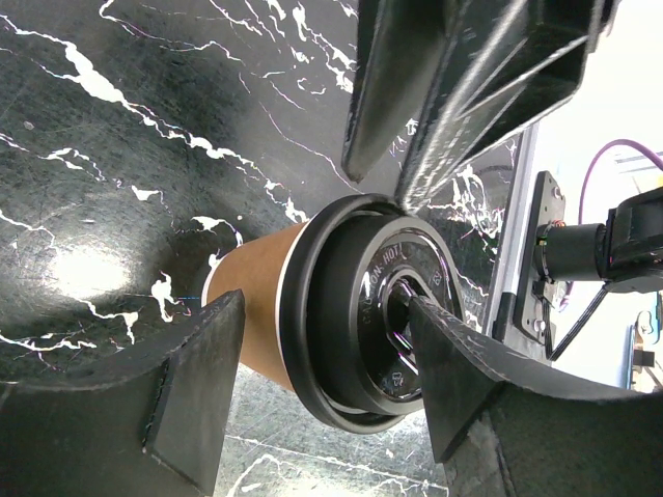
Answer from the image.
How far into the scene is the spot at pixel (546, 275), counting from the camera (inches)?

17.5 in

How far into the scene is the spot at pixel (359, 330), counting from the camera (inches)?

5.0 in

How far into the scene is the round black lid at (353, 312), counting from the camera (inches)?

4.8 in

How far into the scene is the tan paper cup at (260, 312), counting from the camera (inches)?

5.7 in

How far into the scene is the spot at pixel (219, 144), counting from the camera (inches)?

8.6 in

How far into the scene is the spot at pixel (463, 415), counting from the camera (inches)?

3.6 in

